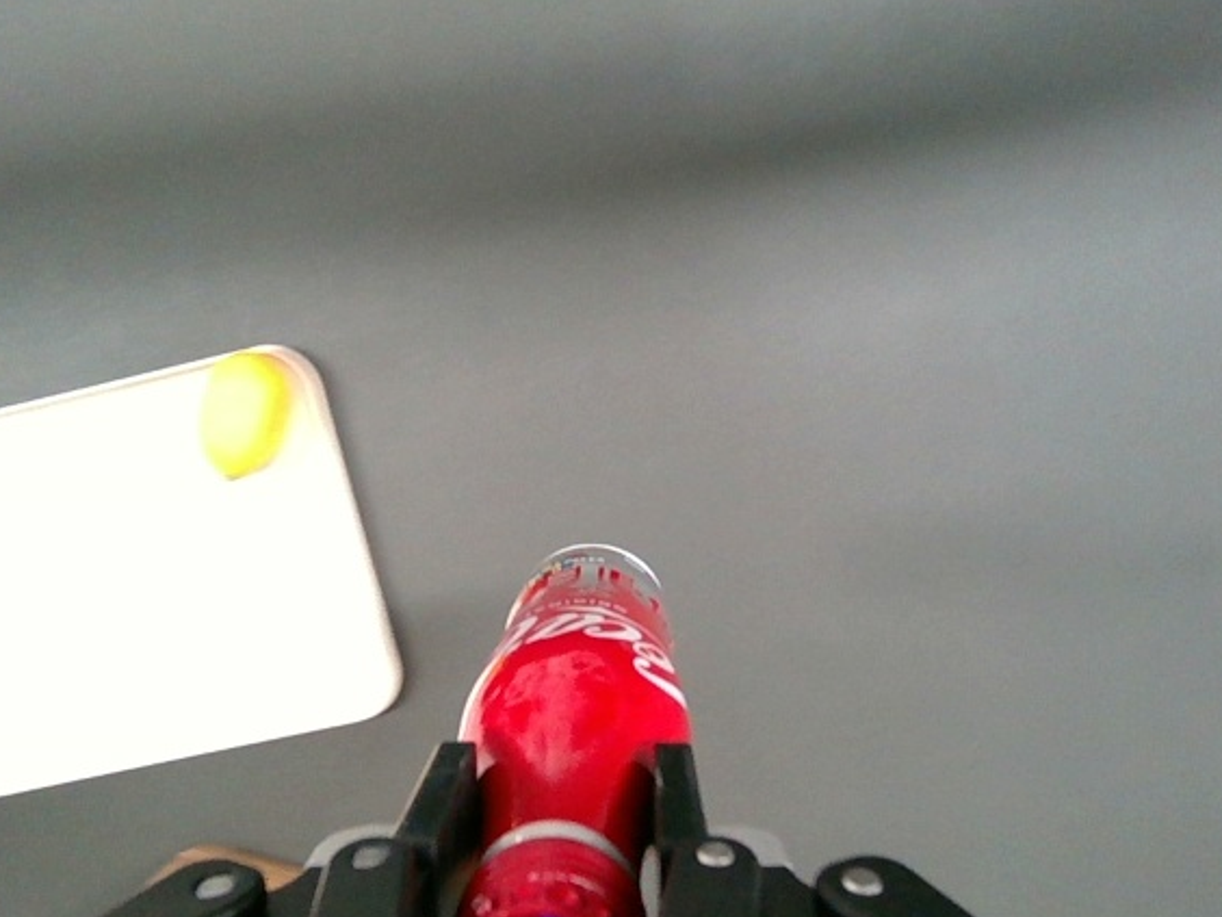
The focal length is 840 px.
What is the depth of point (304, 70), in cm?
52.1
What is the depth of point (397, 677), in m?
0.58
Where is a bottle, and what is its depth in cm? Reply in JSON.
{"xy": [577, 707], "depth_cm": 15.3}
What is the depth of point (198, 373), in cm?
54.8
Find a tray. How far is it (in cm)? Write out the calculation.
Position in the image: (98, 631)
Endpoints: (81, 390), (160, 761)
Size in the image = sqrt((160 - 81)**2 + (761 - 390)**2) = 379 px
Actual size ~ 26.3 cm
Depth = focal length * actual size / size in the image = 840 * 26.3 / 379 = 58.3 cm
